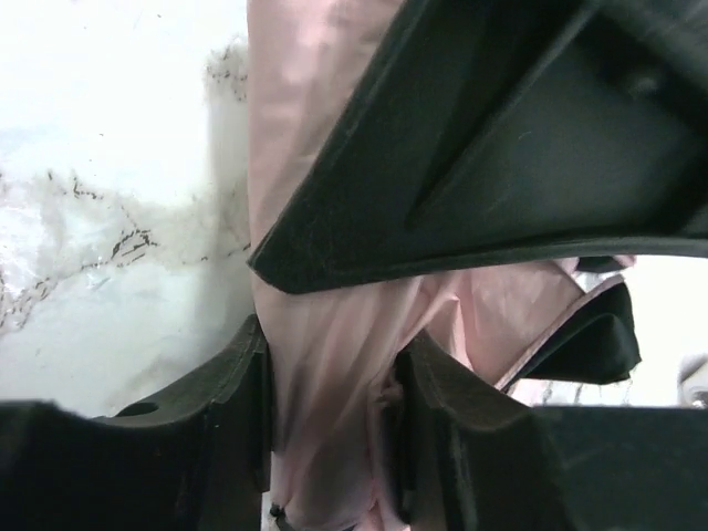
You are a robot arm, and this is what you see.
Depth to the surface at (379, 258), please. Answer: 3.6 inches.
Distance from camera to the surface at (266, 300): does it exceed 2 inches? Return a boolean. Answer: True
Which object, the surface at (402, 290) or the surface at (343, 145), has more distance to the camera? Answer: The surface at (402, 290).
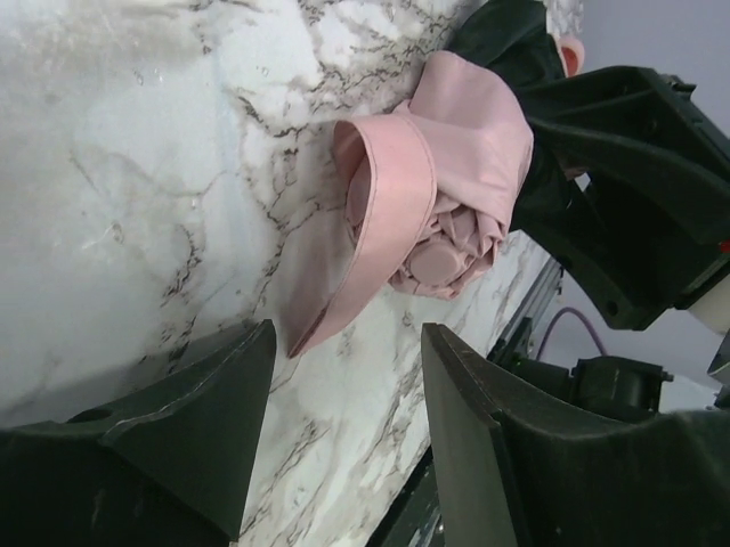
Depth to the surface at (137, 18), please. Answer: 3.9 inches.
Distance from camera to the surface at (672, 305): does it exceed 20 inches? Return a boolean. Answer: False
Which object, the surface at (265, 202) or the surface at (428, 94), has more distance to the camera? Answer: The surface at (428, 94).
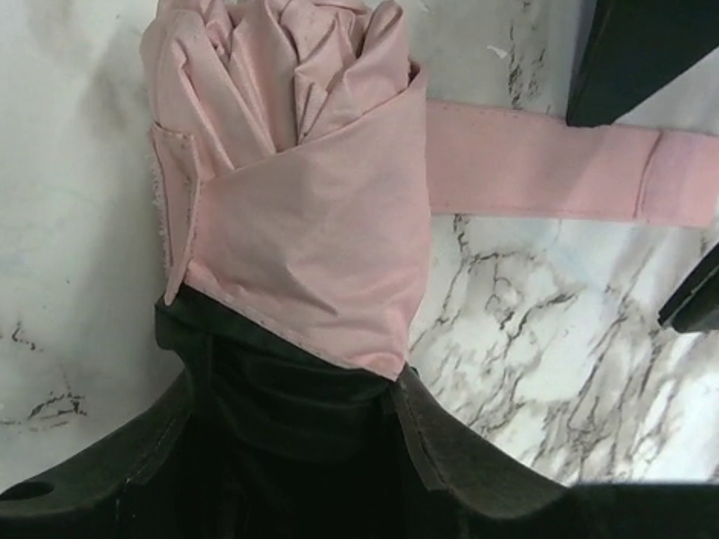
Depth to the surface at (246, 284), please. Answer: 4.1 inches.
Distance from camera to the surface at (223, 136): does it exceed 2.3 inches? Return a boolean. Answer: True
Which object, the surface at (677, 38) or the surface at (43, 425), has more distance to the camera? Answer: The surface at (677, 38).
